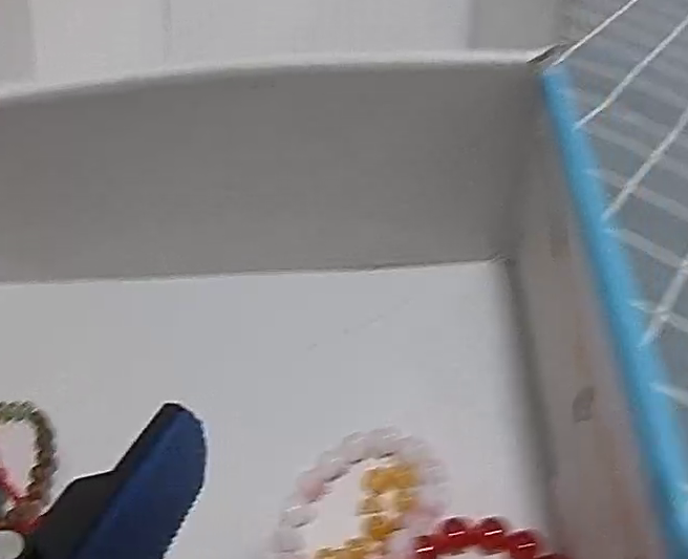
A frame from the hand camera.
Q: distance from camera to the point at (239, 282)? Give it in cm. Reply in plain English.
A: Approximately 31.8 cm.
Q: Is distance camera to the point at (600, 16) smaller than 22 cm? Return a boolean.
A: False
Q: is the point at (144, 12) behind the point at (463, 233) depth-wise
Return a boolean.
A: True
Q: I'd like to know the distance between the point at (471, 3) and the point at (417, 400). Give it in cm. Reply in plain English.
A: approx 28.9 cm
Q: Depth difference? the point at (471, 3) vs. the point at (335, 336). Give it in cm. Reply in plain English.
A: It's 12.1 cm deeper.
